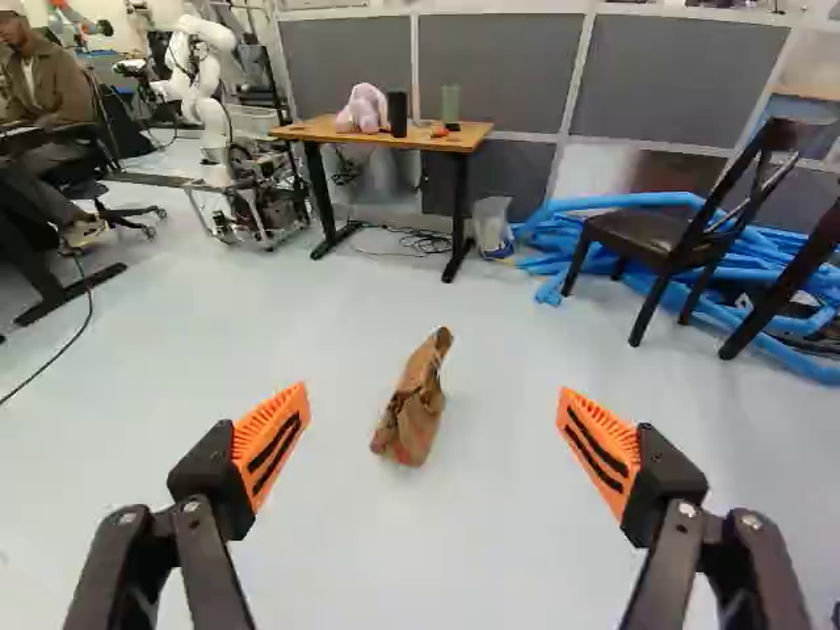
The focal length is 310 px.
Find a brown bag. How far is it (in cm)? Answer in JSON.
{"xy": [410, 406], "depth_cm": 89.0}
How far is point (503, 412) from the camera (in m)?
1.165
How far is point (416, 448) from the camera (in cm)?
95.8
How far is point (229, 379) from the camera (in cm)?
126.8
